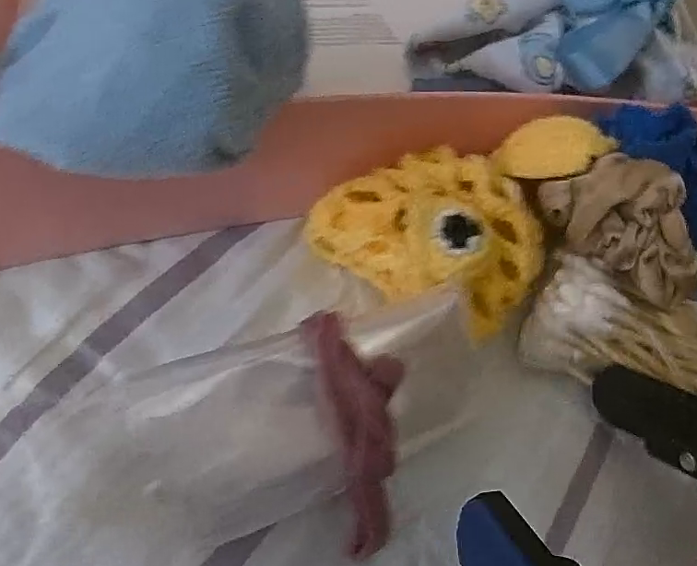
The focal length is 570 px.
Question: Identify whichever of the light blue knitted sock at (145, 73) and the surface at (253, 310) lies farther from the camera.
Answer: the surface at (253, 310)

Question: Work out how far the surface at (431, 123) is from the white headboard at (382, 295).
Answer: no white headboard visible

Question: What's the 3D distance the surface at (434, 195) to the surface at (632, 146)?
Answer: 3.1 inches

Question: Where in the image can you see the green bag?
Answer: not in view

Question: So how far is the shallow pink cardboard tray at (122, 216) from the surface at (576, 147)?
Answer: 5.6 inches

